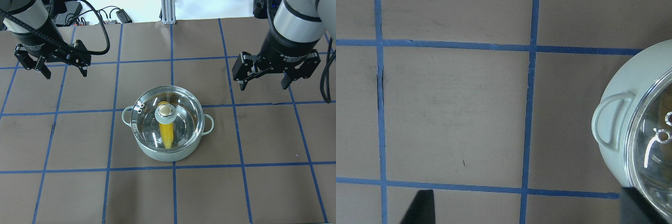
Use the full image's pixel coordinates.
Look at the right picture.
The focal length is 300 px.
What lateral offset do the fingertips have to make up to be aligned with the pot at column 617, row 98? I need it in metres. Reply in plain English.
The side-to-side move that centers the gripper on the pot at column 617, row 98 is 0.122 m to the right.
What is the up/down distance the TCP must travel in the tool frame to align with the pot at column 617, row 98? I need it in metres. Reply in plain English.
In the gripper frame, the vertical correction needed to align with the pot at column 617, row 98 is 0.024 m up.
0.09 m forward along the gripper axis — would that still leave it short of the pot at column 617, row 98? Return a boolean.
True
